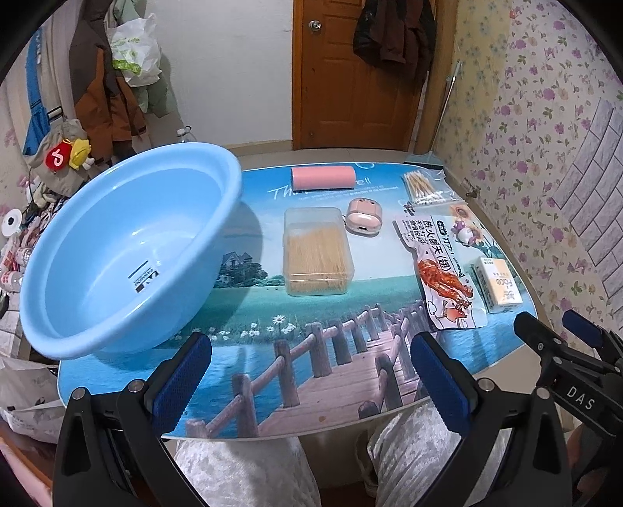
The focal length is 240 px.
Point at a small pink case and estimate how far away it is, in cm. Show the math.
Position in the image: (364, 215)
Edge pixels: (347, 212), (381, 220)
Size in pixels = √((381 − 347)² + (220 − 212)²) = 35 px
True size ≈ 3.9 cm
Distance from the camera = focal length × true size ÷ size in pixels = 240 × 3.9 ÷ 35 = 26.7 cm
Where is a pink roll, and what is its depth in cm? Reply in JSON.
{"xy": [312, 176], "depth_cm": 30.2}
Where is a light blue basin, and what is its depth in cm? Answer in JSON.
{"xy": [156, 211], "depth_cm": 25.1}
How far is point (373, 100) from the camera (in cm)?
128.3
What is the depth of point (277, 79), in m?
1.115
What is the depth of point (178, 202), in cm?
24.8
